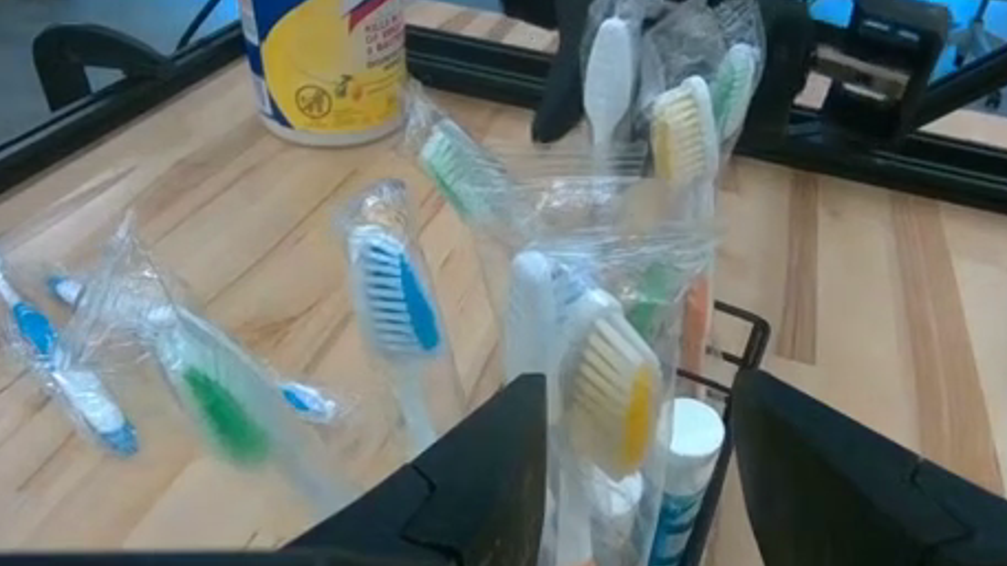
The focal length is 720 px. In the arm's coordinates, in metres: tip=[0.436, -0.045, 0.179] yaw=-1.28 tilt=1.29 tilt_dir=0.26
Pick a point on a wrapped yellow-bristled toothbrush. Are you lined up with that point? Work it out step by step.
Wrapped yellow-bristled toothbrush: pixel (618, 390)
Going straight down, the gripper lands at: (647, 388)
Gap right in the picture ≈ -0.004 m
Gap up in the picture ≈ -0.001 m
Picture right, in the arm's axes = (cos(yaw), sin(yaw)) = (cos(-1.28), sin(-1.28)) = (0.287, -0.958)
Picture up, in the arm's axes = (-sin(yaw), cos(yaw)) = (0.958, 0.287)
Move = gap right * picture right + gap up * picture up = -0.004 * (0.287, -0.958) + (-0.001) * (0.958, 0.287) = (-0.002, 0.004) m
Target = tip + move = (0.436, -0.045) + (-0.002, 0.004) = (0.434, -0.041) m
Distance to move = sqrt((-0.002)^2 + 0.004^2) = 0.004 m
Lined up (within 0.02 m)? 0.004 < 0.02, so yes
